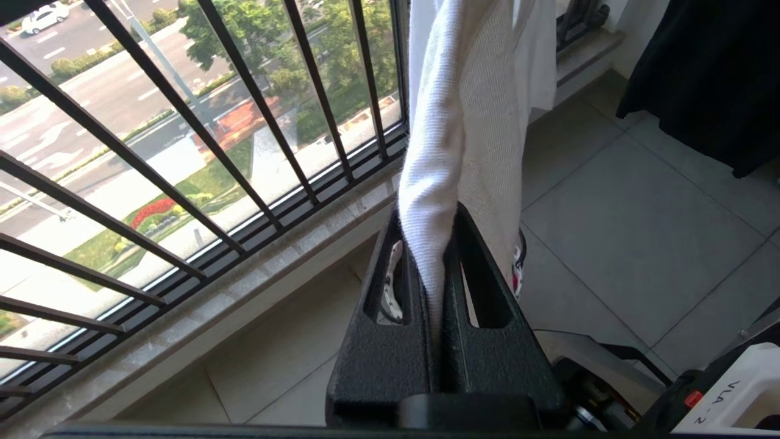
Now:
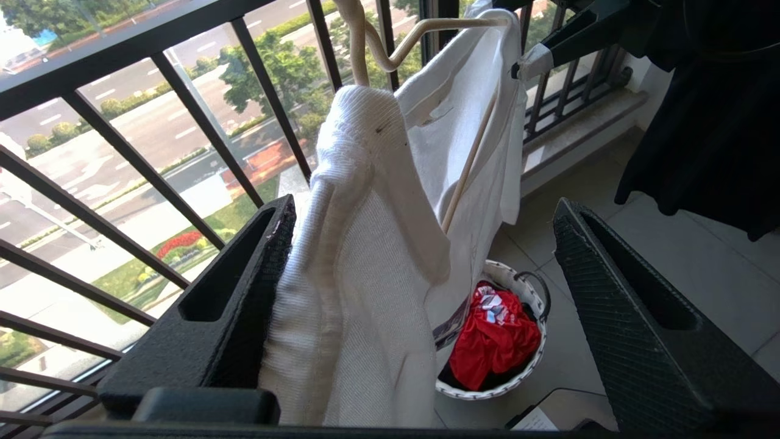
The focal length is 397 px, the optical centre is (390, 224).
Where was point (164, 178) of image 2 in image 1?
[128, 145]
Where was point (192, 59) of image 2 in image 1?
[147, 11]
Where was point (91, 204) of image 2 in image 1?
[54, 174]
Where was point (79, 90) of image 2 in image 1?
[19, 50]
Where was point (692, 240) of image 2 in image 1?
[664, 184]
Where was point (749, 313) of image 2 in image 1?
[714, 251]
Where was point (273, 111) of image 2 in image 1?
[236, 68]
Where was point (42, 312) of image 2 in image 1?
[18, 288]
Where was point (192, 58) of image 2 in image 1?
[147, 10]
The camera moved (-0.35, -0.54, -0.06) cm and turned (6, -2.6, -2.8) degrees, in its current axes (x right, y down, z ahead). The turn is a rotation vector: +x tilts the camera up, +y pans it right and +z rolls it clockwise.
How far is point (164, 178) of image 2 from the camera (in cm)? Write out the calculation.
In image 1: (128, 145)
Lens distortion: small
Without the rotation = (128, 145) rotated by (-6, 2.6, 2.8) degrees = (160, 177)
Parallax in x = 160 - 164 = -4 px, too small to triangulate
Depth ≈ 80.9 cm
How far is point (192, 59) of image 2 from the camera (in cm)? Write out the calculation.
In image 1: (147, 11)
Lens distortion: small
Without the rotation = (147, 11) rotated by (-6, 2.6, 2.8) degrees = (191, 56)
Parallax in y = 56 - 59 = -3 px, too small to triangulate
Depth ≈ 66.6 cm
